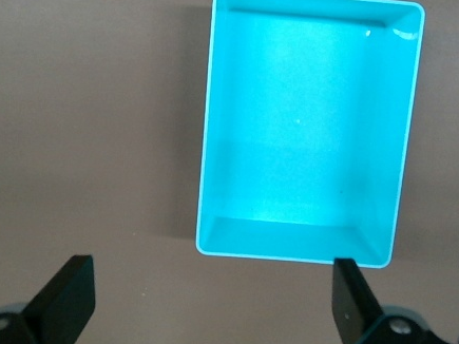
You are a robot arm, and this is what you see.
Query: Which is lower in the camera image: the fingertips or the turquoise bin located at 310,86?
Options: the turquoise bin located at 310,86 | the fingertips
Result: the fingertips
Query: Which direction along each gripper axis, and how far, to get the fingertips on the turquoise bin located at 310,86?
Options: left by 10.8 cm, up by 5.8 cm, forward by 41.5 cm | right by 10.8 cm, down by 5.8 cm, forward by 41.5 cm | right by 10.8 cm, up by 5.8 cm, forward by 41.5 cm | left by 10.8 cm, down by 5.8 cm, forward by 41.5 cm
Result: right by 10.8 cm, up by 5.8 cm, forward by 41.5 cm
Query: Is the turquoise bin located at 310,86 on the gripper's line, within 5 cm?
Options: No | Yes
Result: No
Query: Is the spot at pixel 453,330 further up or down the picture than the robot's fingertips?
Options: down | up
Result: down
